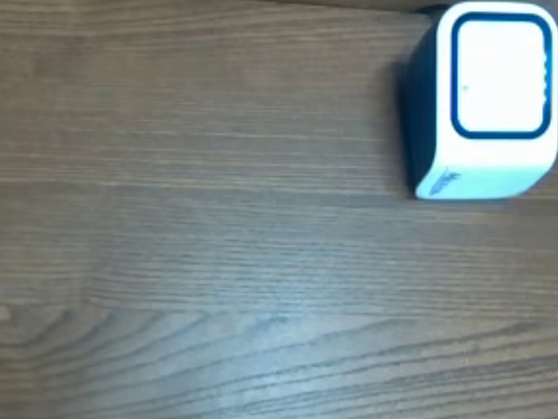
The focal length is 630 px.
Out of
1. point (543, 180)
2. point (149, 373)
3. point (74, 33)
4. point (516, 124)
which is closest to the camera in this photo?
point (149, 373)

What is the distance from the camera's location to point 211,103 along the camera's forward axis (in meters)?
0.477

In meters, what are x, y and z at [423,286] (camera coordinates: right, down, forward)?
(0.104, 0.056, 0.466)

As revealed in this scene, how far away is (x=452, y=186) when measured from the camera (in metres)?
0.464

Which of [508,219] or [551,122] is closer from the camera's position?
[551,122]

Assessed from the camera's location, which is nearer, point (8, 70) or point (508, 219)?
point (8, 70)

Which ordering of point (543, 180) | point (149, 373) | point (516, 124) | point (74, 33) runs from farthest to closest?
point (543, 180) > point (74, 33) > point (516, 124) > point (149, 373)

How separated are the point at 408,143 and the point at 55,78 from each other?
0.899 ft

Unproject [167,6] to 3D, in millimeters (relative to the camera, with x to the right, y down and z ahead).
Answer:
(-90, -161, 494)

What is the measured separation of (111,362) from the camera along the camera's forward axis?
1.328ft

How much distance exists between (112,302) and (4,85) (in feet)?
0.596

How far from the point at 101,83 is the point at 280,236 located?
0.579 feet

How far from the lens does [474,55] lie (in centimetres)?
43.4

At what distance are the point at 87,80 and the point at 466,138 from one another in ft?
0.899

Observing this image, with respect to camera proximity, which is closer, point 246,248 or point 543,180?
point 246,248

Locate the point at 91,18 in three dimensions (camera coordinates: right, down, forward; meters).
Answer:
(-0.146, -0.149, 0.479)

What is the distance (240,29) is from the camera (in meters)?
0.501

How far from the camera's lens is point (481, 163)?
0.437 m

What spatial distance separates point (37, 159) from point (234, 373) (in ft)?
0.674

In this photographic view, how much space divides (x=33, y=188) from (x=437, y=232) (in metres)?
0.297

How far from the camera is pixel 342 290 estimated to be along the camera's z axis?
45.2 cm

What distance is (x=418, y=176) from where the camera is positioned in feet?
1.541

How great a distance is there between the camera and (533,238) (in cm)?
49.5
